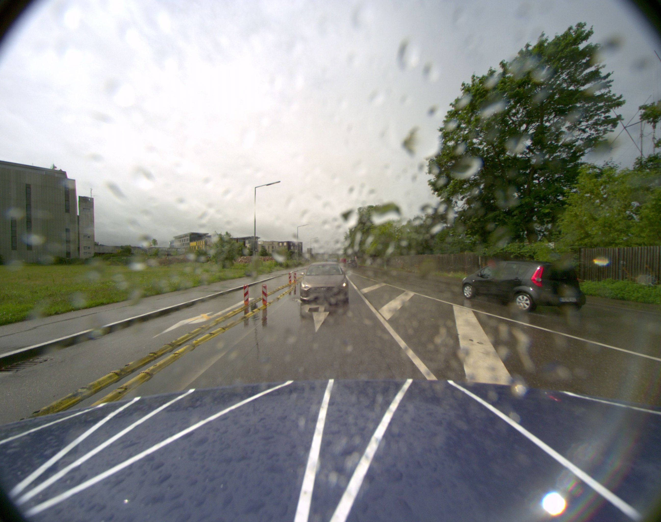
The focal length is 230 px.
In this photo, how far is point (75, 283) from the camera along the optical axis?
16542 mm

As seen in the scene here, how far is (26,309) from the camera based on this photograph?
20.9ft

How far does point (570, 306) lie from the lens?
18.9 feet

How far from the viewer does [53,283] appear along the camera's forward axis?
53.7 feet

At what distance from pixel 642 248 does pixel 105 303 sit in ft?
67.7

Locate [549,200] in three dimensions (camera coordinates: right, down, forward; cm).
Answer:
(1944, -563, 2074)

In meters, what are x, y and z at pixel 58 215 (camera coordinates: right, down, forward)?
(-72.93, -12.88, 61.98)

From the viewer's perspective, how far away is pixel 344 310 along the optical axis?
7670 mm

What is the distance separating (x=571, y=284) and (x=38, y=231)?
9782 centimetres

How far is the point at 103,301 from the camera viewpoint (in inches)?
316

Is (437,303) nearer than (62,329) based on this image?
No

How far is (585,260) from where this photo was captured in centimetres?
1057

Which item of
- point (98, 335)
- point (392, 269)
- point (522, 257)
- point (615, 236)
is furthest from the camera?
point (392, 269)

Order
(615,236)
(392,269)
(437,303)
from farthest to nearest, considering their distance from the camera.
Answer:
(392,269), (615,236), (437,303)

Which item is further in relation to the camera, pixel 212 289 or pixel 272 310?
pixel 212 289

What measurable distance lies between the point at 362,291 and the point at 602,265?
10287mm

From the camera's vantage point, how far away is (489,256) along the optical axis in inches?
630

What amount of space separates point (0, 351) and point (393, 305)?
9265mm

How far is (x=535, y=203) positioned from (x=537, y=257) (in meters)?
13.6

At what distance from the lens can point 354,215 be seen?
6084 cm

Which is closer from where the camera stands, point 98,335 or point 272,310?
point 98,335

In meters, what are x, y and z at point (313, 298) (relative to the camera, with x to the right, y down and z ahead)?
(-0.63, 1.16, 7.75)

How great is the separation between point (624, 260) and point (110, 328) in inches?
691
